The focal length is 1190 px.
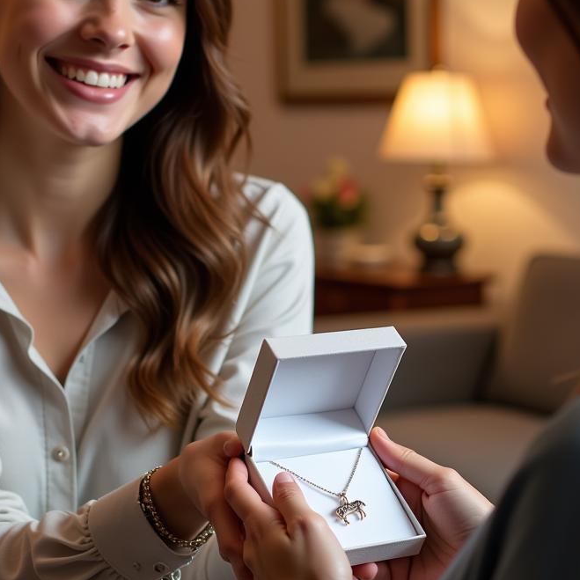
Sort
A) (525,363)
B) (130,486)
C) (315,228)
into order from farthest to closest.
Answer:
(315,228) → (525,363) → (130,486)

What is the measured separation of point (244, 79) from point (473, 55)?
138 centimetres

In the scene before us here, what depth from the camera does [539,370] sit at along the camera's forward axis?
3814mm

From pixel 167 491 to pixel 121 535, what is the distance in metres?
0.07

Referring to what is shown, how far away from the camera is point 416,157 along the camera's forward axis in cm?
418

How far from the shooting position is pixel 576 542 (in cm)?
72

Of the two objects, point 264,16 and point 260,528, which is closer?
point 260,528

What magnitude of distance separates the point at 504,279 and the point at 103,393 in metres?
3.16

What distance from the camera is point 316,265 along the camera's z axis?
472 centimetres

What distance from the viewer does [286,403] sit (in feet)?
4.04

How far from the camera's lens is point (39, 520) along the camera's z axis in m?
1.43

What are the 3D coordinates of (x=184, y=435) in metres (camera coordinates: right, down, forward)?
(-0.14, 0.19, 1.55)

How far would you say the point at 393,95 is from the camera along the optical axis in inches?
187

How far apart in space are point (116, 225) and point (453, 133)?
2.72 m

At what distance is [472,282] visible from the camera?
4370 mm

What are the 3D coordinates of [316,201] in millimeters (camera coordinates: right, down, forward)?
(106, -353, 4751)

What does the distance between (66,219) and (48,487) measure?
1.23 feet

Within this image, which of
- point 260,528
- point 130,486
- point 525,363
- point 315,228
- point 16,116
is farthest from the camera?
point 315,228

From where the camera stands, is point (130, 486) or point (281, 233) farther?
point (281, 233)

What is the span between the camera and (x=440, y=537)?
1239mm

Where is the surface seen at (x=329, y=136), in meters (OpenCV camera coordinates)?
(0.17, -0.66, 5.07)

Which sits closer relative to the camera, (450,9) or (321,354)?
(321,354)

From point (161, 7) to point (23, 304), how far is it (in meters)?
0.44
